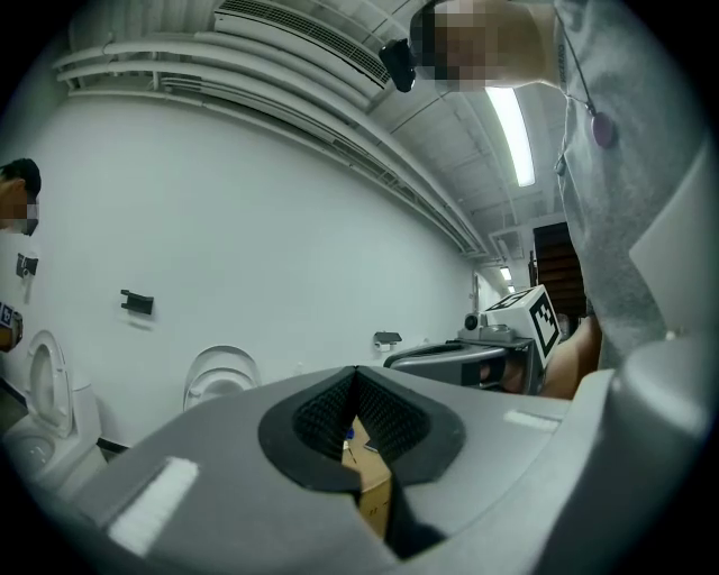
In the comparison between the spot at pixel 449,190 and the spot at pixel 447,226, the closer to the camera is the spot at pixel 449,190.
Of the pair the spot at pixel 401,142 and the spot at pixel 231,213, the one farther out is the spot at pixel 401,142.
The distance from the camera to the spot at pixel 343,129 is 0.99 m.
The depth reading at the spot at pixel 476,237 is 2.08 m.
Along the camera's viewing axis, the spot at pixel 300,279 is 1.08 m out.
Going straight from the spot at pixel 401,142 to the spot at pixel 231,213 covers 1.67 m.
